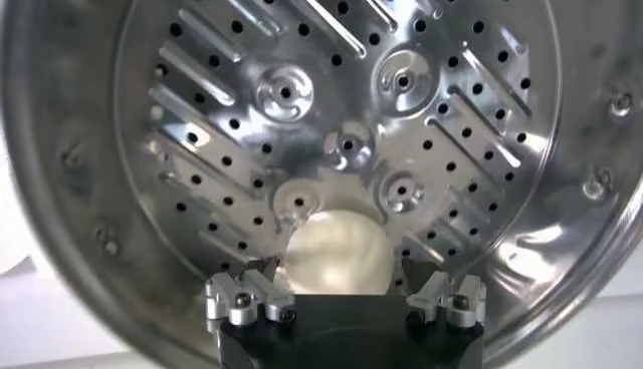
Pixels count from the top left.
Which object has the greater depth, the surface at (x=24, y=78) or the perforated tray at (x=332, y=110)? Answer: the perforated tray at (x=332, y=110)
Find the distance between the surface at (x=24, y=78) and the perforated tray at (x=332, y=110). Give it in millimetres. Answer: ~143 millimetres
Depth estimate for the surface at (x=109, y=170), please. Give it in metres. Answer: ~0.191 metres
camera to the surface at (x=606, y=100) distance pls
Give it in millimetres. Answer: ~182 millimetres
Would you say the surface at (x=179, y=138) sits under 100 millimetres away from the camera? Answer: no
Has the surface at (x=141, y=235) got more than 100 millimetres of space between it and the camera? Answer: yes
